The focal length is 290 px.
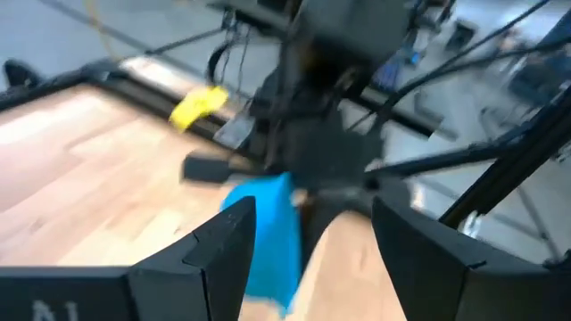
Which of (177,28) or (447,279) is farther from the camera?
(177,28)

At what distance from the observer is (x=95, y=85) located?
548 millimetres

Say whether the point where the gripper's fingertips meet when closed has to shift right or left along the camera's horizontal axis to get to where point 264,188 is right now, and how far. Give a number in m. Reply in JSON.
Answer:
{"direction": "left", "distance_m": 0.022}

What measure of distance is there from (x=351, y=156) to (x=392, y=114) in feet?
2.301

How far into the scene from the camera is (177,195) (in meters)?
0.428

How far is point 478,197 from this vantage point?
44.2 centimetres

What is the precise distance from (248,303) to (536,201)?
3.301 meters

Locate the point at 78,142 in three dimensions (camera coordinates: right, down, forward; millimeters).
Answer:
(-323, -32, 442)

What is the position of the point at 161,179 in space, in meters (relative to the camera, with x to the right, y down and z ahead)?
(-0.194, 0.025, 0.441)

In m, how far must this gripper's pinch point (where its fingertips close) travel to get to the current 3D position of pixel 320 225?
0.114

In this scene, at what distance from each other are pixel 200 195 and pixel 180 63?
2.410 m

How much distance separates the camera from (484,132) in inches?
135.15

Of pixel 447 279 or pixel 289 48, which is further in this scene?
pixel 289 48

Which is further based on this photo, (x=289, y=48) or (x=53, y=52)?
(x=53, y=52)

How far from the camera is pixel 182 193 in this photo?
43.4cm

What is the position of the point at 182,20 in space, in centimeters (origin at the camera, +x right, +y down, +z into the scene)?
(-119.5, -161.5, 325.4)

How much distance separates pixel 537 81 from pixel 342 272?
507.8cm

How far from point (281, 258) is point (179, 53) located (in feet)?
9.586

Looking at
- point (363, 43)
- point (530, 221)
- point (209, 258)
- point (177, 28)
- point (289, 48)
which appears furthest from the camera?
point (177, 28)

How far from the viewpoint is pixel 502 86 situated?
15.002 feet

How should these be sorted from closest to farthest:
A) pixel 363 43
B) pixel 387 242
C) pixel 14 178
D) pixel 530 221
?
1. pixel 387 242
2. pixel 363 43
3. pixel 14 178
4. pixel 530 221

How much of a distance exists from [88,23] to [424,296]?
3.331m

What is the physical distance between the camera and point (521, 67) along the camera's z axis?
13.250 feet

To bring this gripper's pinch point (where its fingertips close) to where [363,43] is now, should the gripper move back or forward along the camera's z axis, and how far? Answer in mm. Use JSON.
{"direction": "forward", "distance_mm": 47}

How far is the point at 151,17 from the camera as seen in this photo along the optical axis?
3063 millimetres

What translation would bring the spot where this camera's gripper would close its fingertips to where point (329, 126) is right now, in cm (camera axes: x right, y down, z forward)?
(1.4, -4.1, 5.8)

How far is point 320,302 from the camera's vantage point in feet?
1.226
